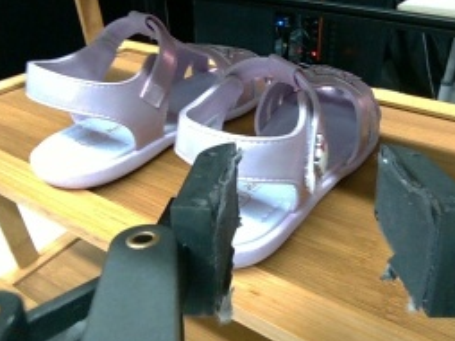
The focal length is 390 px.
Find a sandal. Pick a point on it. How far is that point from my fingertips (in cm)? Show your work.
Where the fingertips would meet: pixel (304, 173), depth ~ 11.2 cm
Sandal: pixel (124, 110), depth ~ 19.5 cm
Forward = object depth - fingertip depth = 19.5 - 11.2 = 8.3 cm
Right of the fingertips ~ -8.3 cm
Down from the fingertips ~ -2.7 cm
Distance = sqrt(forward**2 + right**2 + down**2) = sqrt(8.3**2 + (-8.3)**2 + (-2.7)**2) = 12.0 cm
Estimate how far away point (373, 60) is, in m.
1.615
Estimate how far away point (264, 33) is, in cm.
152.0
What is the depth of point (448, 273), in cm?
7.3
